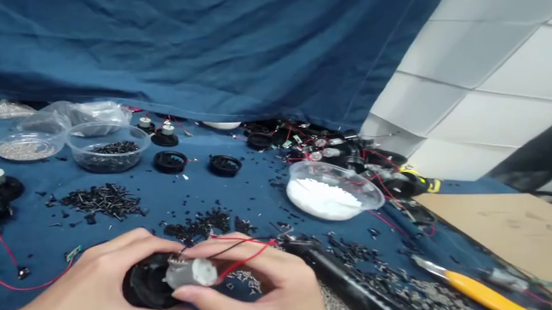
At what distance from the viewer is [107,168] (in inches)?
14.17

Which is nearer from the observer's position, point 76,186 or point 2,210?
point 2,210

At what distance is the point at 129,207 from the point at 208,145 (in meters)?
0.288

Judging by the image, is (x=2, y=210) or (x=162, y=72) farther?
(x=162, y=72)

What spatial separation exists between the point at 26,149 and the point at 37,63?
22.8 cm

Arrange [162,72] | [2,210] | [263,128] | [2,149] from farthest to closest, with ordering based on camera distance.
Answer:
[263,128] → [162,72] → [2,149] → [2,210]

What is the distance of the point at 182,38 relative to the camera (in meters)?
0.492

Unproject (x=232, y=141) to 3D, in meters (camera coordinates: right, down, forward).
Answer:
(-0.098, -0.042, 0.644)

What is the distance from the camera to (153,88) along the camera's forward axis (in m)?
0.510

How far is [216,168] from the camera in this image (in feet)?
1.591

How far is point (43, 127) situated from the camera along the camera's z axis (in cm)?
40.2

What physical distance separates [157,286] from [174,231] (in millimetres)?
133

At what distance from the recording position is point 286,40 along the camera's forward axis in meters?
0.577

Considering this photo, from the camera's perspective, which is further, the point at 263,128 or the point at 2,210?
the point at 263,128

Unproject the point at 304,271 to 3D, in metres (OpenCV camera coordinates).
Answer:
(0.015, 0.101, 0.201)

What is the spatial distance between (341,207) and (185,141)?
327 mm

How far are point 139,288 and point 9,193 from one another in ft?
0.802

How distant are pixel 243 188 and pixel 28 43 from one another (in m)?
0.529

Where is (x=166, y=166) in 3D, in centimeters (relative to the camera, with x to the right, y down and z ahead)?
(-18.2, 2.8, 43.9)

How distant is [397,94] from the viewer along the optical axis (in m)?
0.717

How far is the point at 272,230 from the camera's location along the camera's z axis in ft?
1.333

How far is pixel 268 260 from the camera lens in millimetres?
196

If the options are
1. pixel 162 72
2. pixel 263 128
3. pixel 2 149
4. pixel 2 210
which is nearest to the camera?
pixel 2 210
